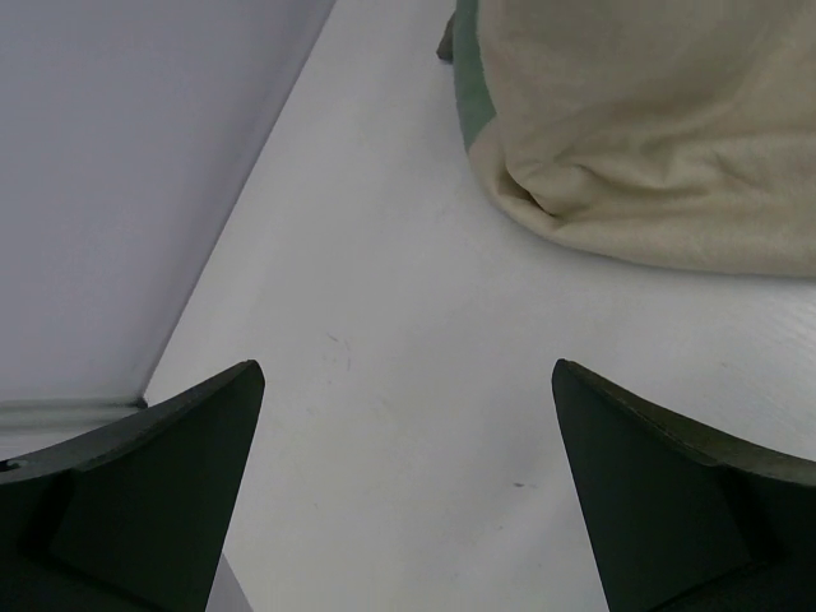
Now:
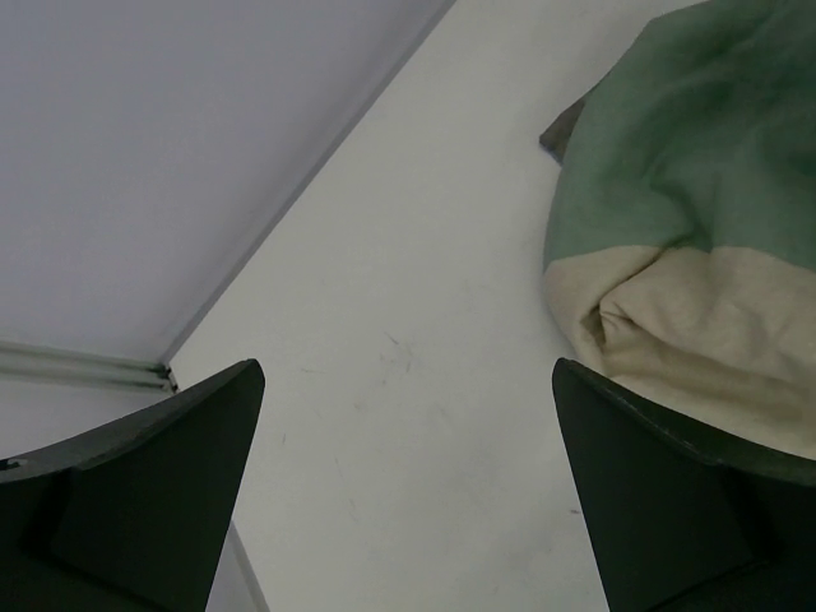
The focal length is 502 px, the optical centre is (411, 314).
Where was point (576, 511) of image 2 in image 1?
[521, 484]
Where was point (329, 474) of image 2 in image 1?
[294, 482]
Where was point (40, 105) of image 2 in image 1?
out of view
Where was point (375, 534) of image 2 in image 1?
[342, 535]
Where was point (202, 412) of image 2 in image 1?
on the gripper
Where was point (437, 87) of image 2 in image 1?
[340, 73]
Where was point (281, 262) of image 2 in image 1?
[225, 278]
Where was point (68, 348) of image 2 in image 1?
[38, 398]
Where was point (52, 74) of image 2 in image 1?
out of view
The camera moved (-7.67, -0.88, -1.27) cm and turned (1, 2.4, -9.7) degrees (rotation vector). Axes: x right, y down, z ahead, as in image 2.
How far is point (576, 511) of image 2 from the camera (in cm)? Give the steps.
In image 1: (521, 484)
Lens distortion: small
Corrected for the turn = (521, 484) rotated by (-1, -2.4, 9.7) degrees = (469, 507)
Disparity in x = 469 - 576 = -107 px
Pixels from centre = 469 - 411 = 58 px
Depth = (focal length * move right - pixels from centre * move ahead) / disparity = (502 * (-7.67) - 58 * (-1.27)) / (-107) = (-3850.34 - (-73.66)) / (-107) = -3776.68 / (-107) = 35.3 cm
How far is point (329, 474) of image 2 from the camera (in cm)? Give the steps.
In image 1: (294, 482)
Lens distortion: small
Corrected for the turn = (294, 482) rotated by (-1, -2.4, 9.7) degrees = (243, 469)
Disparity in x = 243 - 329 = -86 px
Pixels from centre = 243 - 411 = -168 px
Depth = (focal length * move right - pixels from centre * move ahead) / disparity = (502 * (-7.67) - (-168) * (-1.27)) / (-86) = (-3850.34 - 213.36) / (-86) = -4063.7 / (-86) = 47.3 cm
